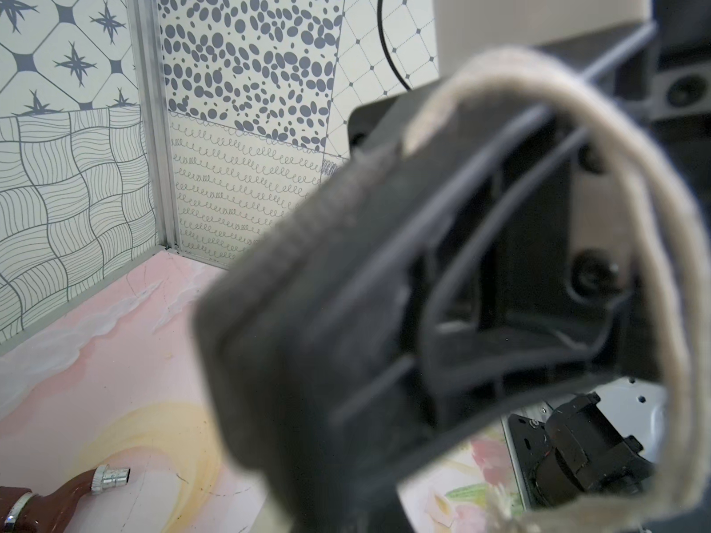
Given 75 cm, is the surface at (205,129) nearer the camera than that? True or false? True.
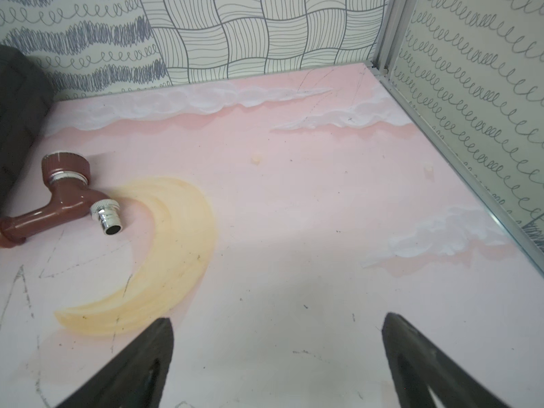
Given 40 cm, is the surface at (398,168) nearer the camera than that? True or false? True.
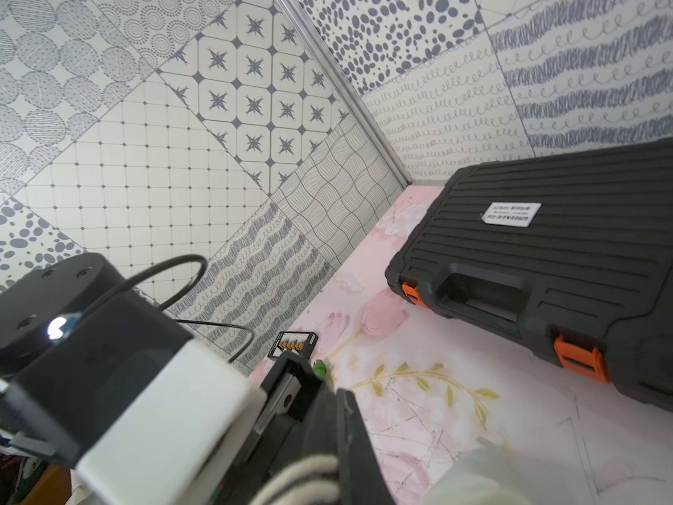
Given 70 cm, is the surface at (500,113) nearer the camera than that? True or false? True.
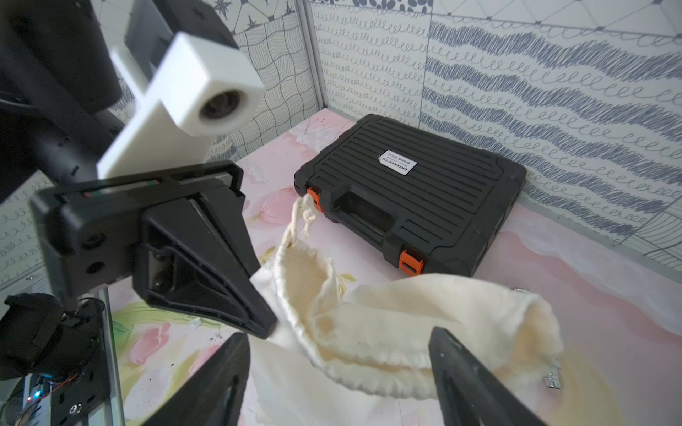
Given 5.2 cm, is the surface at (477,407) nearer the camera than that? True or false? False.
